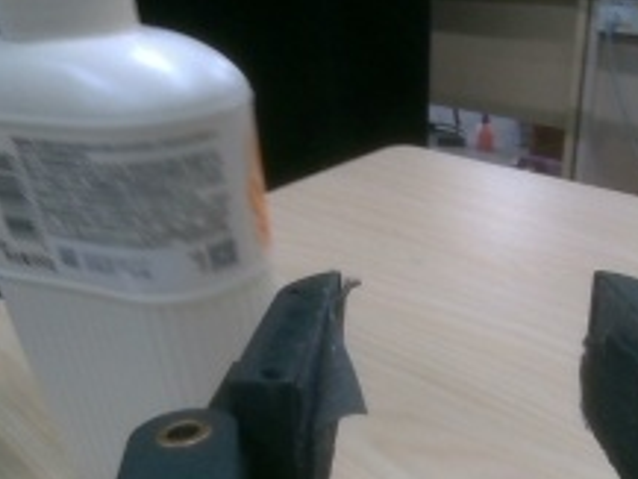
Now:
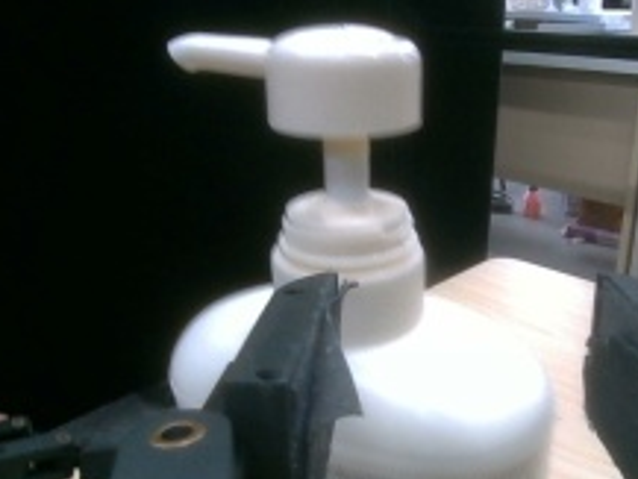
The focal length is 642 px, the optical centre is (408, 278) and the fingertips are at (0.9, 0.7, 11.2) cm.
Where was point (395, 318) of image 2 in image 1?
[94, 16]
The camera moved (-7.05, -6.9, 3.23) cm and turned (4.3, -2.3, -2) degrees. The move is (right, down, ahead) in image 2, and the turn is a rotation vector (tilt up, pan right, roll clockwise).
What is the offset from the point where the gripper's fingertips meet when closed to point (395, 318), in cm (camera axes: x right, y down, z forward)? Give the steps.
In image 1: (94, 16)
Lens distortion: small
Corrected for the turn = (94, 16) rotated by (-4.3, 2.3, 2) degrees = (141, 65)
Shift in x = 141 − 395 = -254 px
Pixels from centre = 141 − 408 = -267 px
Depth = (focal length × move right − pixels from centre × move ahead) / shift = (642 × (-7.05) − (-267) × 3.23) / (-254) = (-4526.1 − (-862.41)) / (-254) = -3663.69 / (-254) = 14.4 cm
Right of the camera = (x − centre x) × depth / focal length = (395 − 408) × 14.4 / 642 = -0.3 cm
Down from the camera = (y − centre y) × depth / focal length = (318 − 278) × 14.4 / 642 = 0.9 cm
Offset = (right, down, depth) − fingertips = (-0.3, 0.9, 14.4) − (0.9, 0.7, 11.2) = (-1.2, 0.2, 3.2) cm
Is that point where the fingertips would close? no
